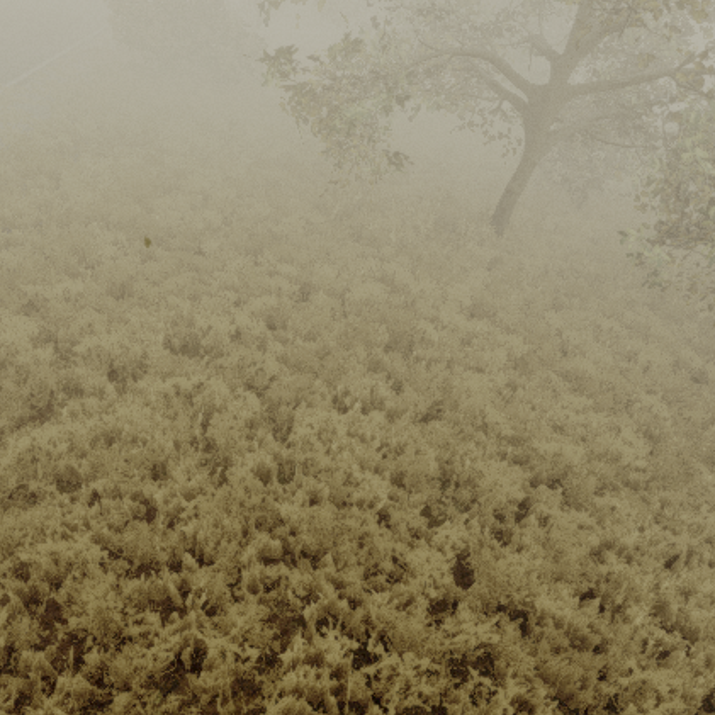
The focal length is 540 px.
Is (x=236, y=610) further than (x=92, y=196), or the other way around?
(x=92, y=196)

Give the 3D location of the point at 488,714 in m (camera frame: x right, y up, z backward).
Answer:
(1.14, -3.16, -5.03)

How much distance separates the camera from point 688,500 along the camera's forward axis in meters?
7.71

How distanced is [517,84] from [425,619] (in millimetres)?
11950

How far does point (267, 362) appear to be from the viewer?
7860 mm

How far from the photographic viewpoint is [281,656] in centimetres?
484

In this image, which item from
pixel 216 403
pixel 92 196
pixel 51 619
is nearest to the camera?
pixel 51 619

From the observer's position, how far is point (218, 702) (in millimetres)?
4590

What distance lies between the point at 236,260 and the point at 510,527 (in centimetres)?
663

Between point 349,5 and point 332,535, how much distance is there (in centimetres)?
3257

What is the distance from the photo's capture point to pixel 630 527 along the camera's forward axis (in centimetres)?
696

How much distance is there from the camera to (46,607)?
501cm

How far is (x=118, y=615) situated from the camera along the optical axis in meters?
4.55

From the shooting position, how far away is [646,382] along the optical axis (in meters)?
9.85

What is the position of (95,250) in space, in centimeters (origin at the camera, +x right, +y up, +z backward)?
(-497, 203, -994)

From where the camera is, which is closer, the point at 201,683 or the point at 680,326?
the point at 201,683

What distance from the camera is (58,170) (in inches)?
485

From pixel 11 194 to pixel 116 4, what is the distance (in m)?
13.5

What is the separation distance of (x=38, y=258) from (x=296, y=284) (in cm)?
463

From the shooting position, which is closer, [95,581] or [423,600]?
[95,581]

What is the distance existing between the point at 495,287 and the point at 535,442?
16.1ft

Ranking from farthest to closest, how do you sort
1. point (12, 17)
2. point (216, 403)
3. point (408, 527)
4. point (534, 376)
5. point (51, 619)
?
point (12, 17), point (534, 376), point (216, 403), point (408, 527), point (51, 619)

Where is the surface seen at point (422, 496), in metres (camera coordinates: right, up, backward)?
(0.76, -1.67, -6.70)
